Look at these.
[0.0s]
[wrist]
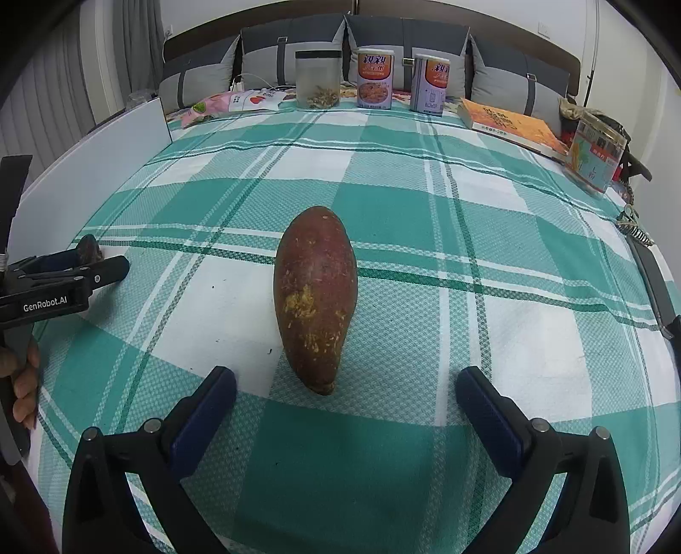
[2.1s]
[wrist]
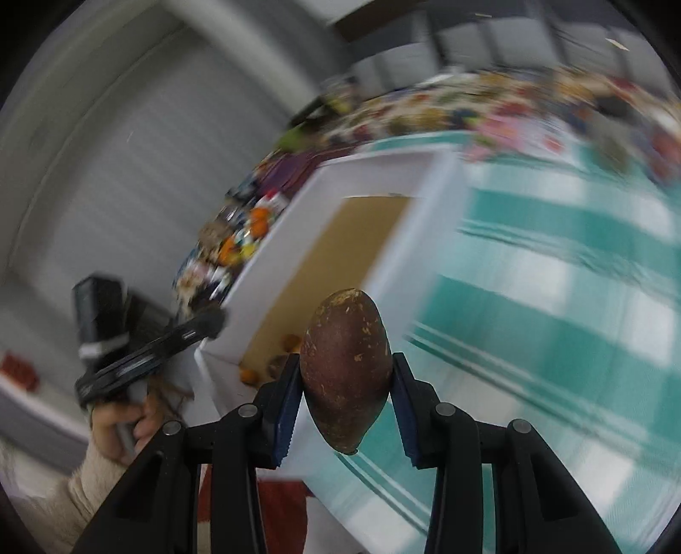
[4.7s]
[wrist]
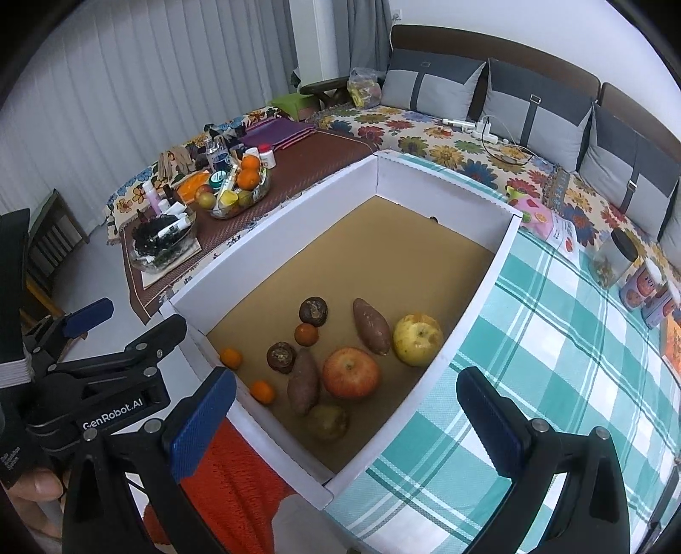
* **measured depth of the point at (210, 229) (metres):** 0.669
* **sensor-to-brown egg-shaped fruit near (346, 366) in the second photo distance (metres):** 0.094
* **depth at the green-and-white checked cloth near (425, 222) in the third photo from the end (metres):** 0.177
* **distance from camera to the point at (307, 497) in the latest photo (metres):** 0.169
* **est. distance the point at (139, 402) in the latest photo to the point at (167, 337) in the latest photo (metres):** 0.051
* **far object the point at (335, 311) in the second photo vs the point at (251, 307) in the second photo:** point at (251, 307) in the second photo
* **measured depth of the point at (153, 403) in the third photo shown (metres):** 0.091
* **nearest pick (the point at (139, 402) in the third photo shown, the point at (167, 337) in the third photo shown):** point at (139, 402) in the third photo shown
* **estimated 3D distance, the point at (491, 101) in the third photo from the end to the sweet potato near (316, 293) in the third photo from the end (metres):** 1.335
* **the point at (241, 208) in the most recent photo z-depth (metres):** 0.667
